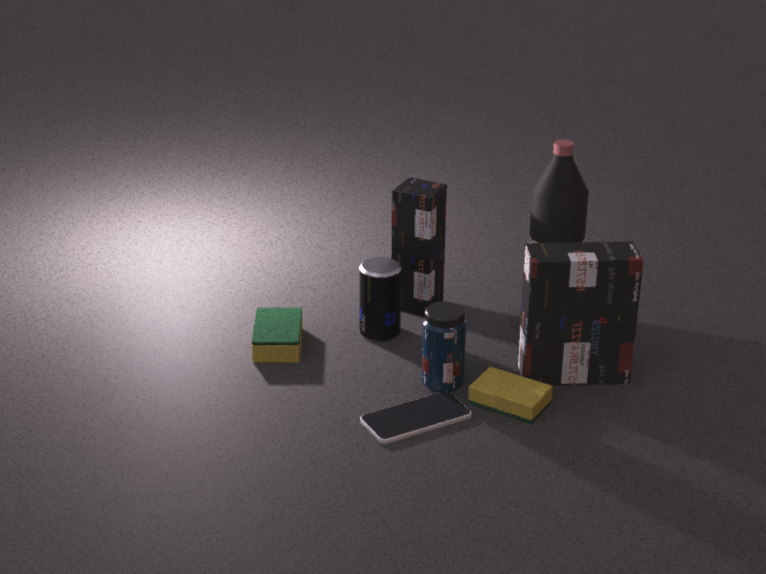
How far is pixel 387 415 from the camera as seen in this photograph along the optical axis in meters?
1.85

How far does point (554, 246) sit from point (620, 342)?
175 mm

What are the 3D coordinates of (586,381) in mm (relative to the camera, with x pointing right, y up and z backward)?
(306, -142, -1938)

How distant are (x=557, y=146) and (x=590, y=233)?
482 millimetres

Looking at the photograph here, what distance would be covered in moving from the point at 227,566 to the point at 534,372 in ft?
1.93

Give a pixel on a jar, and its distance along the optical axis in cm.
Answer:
[443,346], 187.8 cm

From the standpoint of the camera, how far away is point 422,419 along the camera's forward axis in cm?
184.1

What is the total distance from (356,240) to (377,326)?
383mm

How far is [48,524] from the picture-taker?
5.366ft

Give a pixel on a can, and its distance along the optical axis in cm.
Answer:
(379, 298), 201.4 cm

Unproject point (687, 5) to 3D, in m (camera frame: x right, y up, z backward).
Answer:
(0.912, 0.844, -3.862)

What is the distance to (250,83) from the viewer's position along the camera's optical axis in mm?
3186

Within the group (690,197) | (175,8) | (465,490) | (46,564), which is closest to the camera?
(46,564)

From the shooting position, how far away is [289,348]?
6.500 feet

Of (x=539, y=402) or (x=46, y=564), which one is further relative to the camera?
(x=539, y=402)

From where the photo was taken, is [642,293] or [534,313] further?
[642,293]

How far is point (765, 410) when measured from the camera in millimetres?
1882

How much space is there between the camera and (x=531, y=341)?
1901 millimetres

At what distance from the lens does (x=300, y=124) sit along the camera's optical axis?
2930 millimetres
